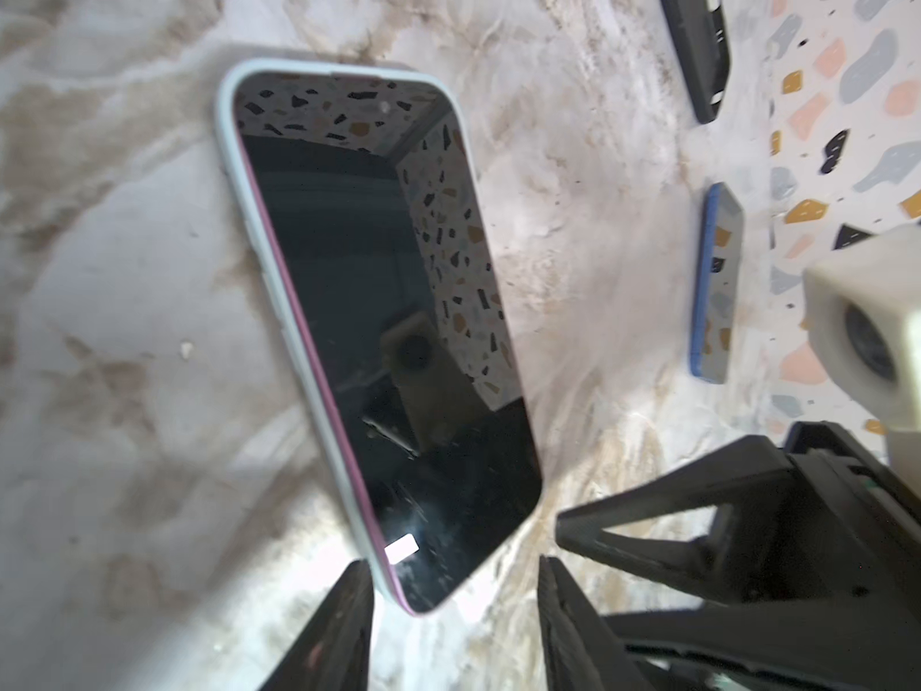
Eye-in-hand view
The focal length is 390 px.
required lateral move for the blue phone at pixel column 717, row 281	Right
depth at the blue phone at pixel column 717, row 281	31.2 cm
